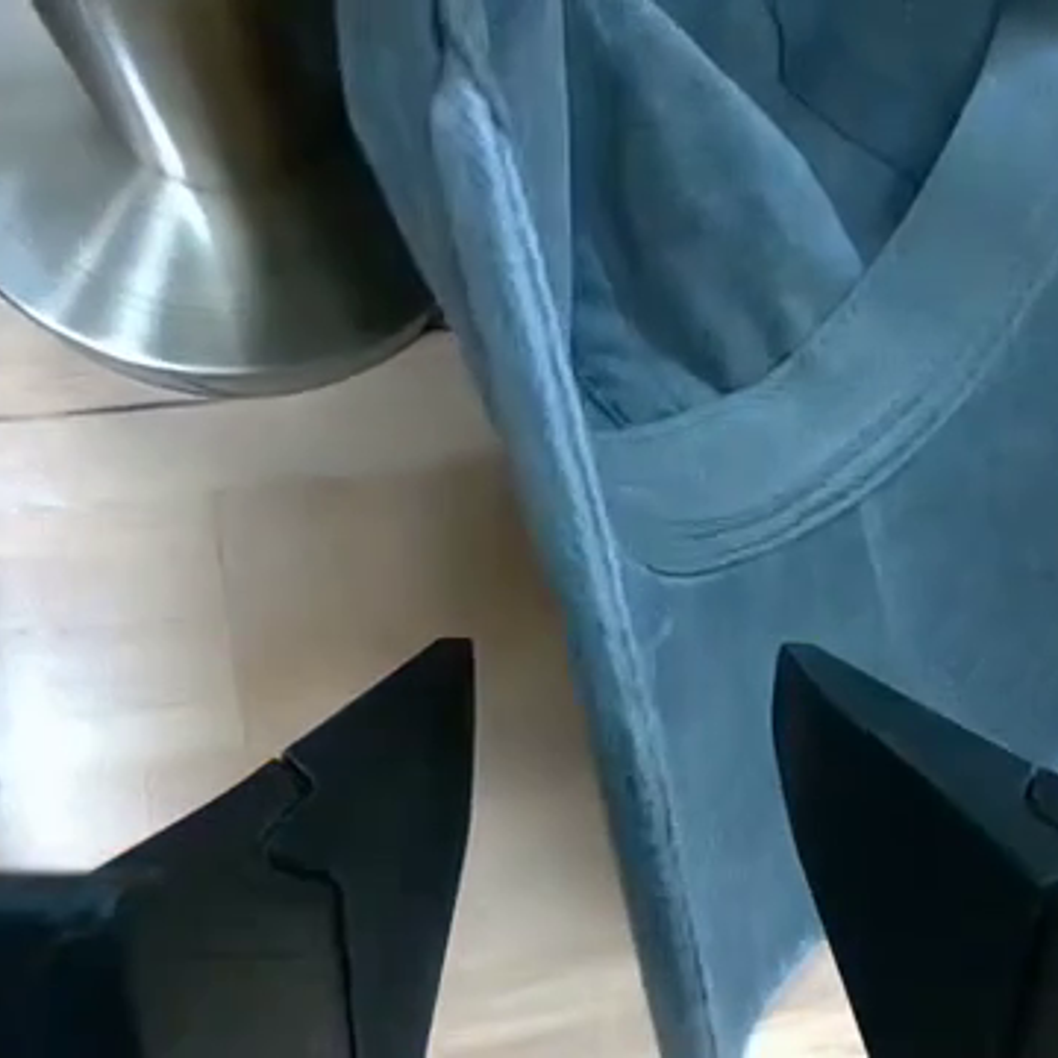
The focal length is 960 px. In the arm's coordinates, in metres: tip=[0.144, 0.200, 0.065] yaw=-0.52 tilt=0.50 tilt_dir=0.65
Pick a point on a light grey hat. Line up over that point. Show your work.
Light grey hat: pixel (777, 216)
Where the gripper would land: (517, 681)
Error right in the image ≈ 0.044 m
Error up in the image ≈ 0.085 m
Image right, in the arm's axes = (cos(yaw), sin(yaw)) = (cos(-0.52), sin(-0.52)) = (0.868, -0.497)
Image up, in the arm's axes = (-sin(yaw), cos(yaw)) = (0.497, 0.868)
Move = error right * image right + error up * image up = 0.044 * (0.868, -0.497) + 0.085 * (0.497, 0.868) = (0.080, 0.052) m
New position = tip + move = (0.144, 0.200) + (0.080, 0.052) = (0.224, 0.252) m
Length of the move = sqrt(0.080^2 + 0.052^2) = 0.095 m
Lined up before the move (within 0.02 m)? 0.095 >= 0.02, so no
